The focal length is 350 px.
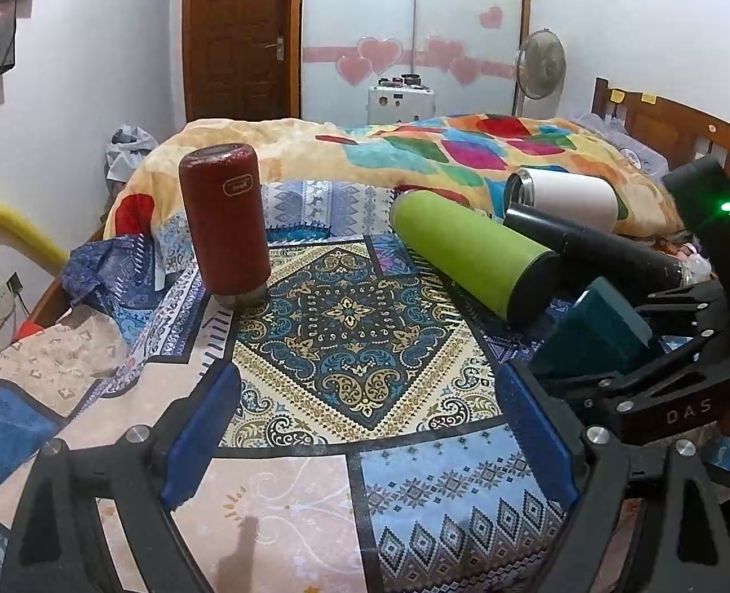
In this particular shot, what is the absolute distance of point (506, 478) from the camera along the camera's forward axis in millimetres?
152

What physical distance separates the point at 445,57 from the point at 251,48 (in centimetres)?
142.7

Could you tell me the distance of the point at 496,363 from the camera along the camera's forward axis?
0.729ft

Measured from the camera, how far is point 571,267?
0.874 feet

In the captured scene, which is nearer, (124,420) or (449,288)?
(124,420)

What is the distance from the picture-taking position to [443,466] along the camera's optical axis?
0.162m

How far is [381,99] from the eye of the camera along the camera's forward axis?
1580 mm

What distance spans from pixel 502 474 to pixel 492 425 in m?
0.034

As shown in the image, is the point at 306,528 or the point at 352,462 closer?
the point at 306,528

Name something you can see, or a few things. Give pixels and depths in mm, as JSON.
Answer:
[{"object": "colourful quilt", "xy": [453, 153], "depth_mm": 755}, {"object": "red flask", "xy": [223, 227], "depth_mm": 222}, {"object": "teal cup", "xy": [602, 331], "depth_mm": 146}, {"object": "patterned cloth", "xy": [355, 333], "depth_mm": 251}]

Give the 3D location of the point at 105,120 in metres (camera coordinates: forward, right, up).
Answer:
(1.216, -1.329, 0.854)

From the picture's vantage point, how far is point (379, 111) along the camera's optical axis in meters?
1.607

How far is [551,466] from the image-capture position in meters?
0.070

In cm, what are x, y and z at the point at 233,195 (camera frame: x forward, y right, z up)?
(21.3, -8.9, 6.6)

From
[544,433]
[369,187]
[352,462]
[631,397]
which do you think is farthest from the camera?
[369,187]

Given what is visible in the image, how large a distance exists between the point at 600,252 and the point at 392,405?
219mm

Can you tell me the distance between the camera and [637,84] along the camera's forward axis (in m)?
0.987

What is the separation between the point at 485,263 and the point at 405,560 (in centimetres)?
19.9
